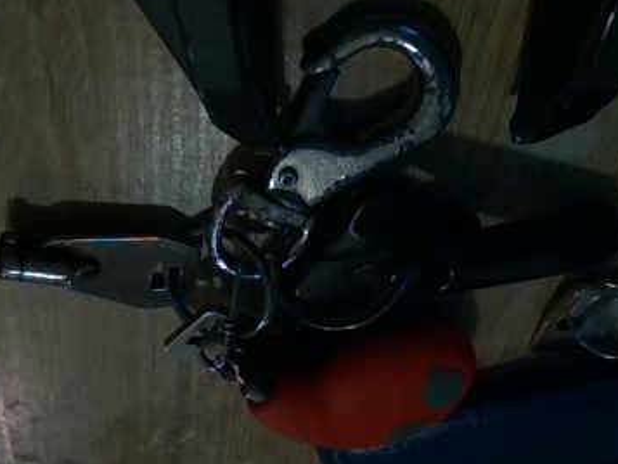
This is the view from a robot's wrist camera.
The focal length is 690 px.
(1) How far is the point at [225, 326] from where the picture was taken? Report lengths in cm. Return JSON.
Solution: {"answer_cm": 14.1}
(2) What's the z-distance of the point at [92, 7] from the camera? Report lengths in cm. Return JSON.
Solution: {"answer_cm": 10.5}
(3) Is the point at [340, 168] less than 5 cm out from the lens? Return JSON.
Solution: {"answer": false}
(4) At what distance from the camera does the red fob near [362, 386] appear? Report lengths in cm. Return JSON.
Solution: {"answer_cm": 14.1}
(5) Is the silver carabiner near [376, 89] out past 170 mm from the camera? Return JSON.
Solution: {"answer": false}
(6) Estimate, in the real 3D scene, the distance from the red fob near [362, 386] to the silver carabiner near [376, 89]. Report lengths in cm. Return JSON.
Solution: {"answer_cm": 6.2}
